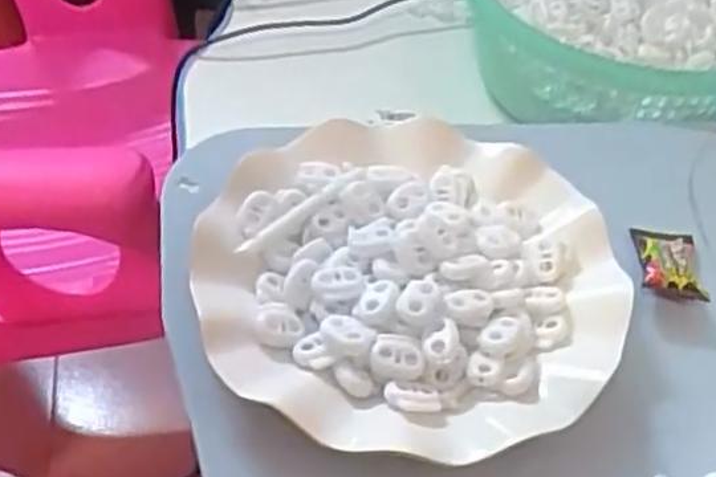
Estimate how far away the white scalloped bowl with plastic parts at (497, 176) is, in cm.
38.5
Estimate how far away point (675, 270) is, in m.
0.408
